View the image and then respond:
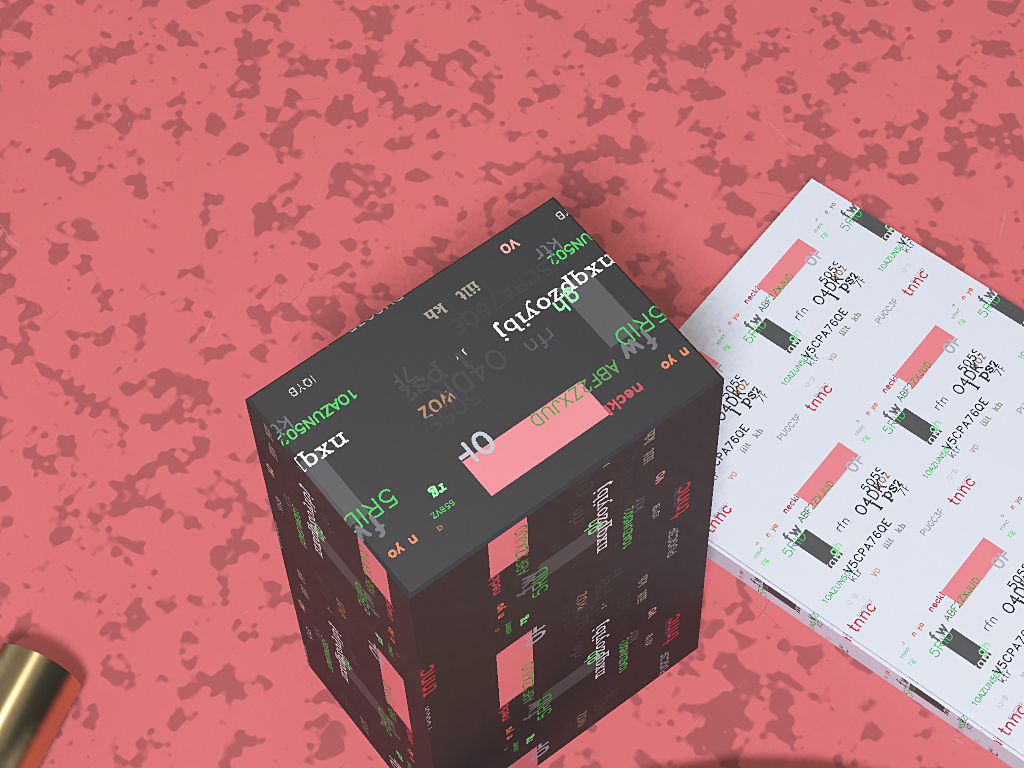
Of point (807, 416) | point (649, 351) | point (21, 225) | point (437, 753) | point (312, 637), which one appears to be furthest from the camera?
point (21, 225)

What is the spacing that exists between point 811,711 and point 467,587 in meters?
0.174

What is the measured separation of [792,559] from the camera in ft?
2.432

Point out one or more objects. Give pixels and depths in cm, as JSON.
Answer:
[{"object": "box", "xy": [495, 500], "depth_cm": 58.5}]

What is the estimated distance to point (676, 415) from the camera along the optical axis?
1.959 feet

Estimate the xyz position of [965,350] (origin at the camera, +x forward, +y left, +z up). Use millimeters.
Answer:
(774, -138, 10)

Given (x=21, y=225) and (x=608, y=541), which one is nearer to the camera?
(x=608, y=541)

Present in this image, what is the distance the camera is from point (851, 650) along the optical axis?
733mm

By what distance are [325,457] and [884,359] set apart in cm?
24.1

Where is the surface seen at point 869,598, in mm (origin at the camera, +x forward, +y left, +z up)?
(735, -103, -62)

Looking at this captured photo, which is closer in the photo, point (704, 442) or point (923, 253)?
point (704, 442)

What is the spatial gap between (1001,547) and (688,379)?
0.595 feet

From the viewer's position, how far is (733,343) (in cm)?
77.7

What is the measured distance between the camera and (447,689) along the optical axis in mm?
631

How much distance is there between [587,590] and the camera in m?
0.644

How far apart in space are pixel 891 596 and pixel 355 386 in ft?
0.682

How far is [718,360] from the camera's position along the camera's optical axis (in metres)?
0.775

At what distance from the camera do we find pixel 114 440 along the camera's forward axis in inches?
30.60
